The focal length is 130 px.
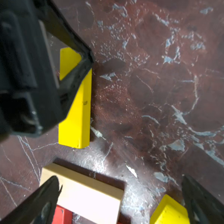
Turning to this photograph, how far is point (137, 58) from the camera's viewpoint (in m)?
0.124

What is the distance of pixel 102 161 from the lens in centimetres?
13.5

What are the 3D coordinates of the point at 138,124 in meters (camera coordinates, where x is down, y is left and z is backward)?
(0.011, -0.027, -0.124)

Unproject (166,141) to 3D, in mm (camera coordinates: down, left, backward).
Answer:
(26, -52, -115)

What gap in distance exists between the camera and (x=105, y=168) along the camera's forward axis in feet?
0.440

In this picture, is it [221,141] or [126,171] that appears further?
[126,171]

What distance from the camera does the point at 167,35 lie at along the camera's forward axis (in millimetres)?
115

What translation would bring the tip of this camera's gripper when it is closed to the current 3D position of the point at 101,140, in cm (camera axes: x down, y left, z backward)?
(-2.1, 1.7, -4.0)

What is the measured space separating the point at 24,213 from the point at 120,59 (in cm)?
12.8

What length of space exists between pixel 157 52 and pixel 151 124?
0.210 ft

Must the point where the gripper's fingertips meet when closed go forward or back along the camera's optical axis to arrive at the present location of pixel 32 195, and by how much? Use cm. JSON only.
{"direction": "back", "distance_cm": 1.8}

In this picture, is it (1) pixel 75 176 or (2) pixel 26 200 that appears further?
(1) pixel 75 176

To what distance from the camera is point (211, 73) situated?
0.340 ft

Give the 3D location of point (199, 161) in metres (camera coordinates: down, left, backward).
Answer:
(0.040, -0.077, -0.107)

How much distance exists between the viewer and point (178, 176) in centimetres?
11.2

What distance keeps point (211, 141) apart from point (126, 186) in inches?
3.50

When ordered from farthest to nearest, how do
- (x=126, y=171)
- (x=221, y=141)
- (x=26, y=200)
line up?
(x=126, y=171) → (x=221, y=141) → (x=26, y=200)

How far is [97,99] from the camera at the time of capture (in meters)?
0.137

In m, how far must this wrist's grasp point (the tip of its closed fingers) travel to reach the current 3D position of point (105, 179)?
0.044

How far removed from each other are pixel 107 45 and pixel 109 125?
0.079 meters

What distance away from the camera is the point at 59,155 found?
0.152 m

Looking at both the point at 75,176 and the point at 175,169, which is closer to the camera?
the point at 175,169

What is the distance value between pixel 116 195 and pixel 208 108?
0.111 m

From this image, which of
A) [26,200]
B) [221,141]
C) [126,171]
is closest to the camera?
[26,200]

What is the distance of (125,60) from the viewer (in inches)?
5.04

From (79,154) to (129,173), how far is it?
0.191 feet

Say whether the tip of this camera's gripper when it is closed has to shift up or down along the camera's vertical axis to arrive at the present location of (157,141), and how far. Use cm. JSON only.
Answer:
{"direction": "up", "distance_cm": 2.3}
